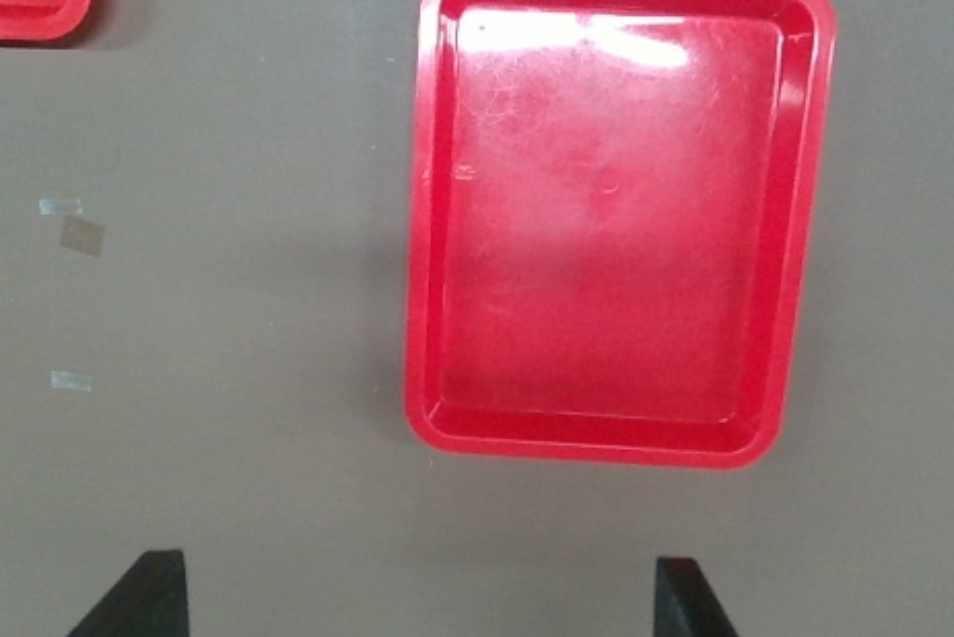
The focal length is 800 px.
* **the red tray at 621,120 L-R distance from jaws:** 11.0 centimeters to the right
* **required vertical TCP shift to the red tray at 621,120, wrist frame:** 12.6 centimeters up
